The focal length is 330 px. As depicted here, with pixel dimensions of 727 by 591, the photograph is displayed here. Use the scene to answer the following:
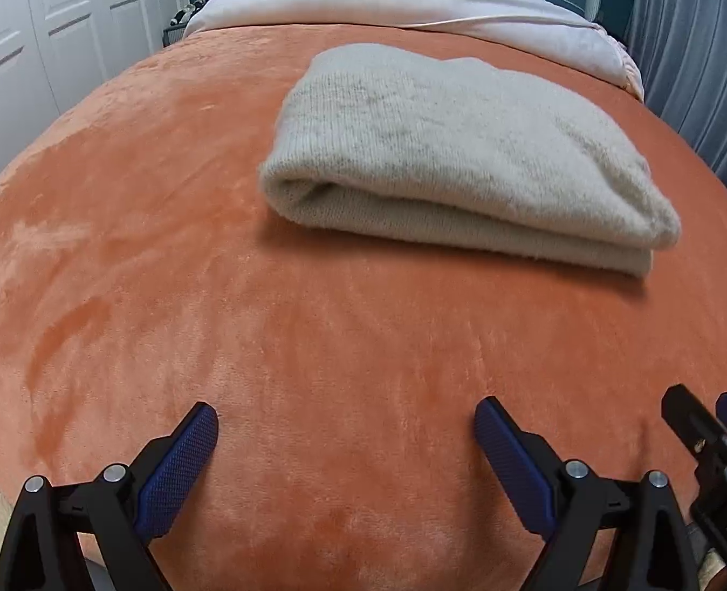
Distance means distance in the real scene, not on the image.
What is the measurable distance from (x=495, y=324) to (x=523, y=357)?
0.021 meters

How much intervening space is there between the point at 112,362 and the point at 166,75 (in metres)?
0.513

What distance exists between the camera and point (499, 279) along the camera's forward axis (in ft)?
0.550

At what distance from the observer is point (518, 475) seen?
0.078 meters

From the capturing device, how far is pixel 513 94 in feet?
0.623

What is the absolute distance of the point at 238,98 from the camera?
295 millimetres

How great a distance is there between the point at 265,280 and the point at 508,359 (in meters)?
0.120

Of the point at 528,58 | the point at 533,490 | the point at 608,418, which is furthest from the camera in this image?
the point at 528,58

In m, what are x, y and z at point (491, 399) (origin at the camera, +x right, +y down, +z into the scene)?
(0.048, 0.038, 0.112)

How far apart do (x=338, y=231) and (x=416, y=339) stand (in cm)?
7.2

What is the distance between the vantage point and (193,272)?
0.151 m

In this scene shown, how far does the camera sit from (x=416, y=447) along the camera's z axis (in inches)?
4.56

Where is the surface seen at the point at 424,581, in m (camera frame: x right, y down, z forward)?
(0.024, 0.103, 0.086)

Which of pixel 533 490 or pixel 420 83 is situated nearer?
pixel 533 490

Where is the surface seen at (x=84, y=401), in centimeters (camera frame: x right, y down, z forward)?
(-12.5, 4.7, 10.4)

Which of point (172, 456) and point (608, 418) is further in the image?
point (608, 418)

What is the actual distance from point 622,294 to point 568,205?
0.290ft

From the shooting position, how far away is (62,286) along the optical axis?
0.447 feet

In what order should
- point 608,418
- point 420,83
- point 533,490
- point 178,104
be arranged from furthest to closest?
1. point 178,104
2. point 420,83
3. point 608,418
4. point 533,490

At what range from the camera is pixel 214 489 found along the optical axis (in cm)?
9.7

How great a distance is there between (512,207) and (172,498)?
180 mm

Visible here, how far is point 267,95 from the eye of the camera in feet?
0.983

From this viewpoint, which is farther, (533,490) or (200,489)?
(200,489)
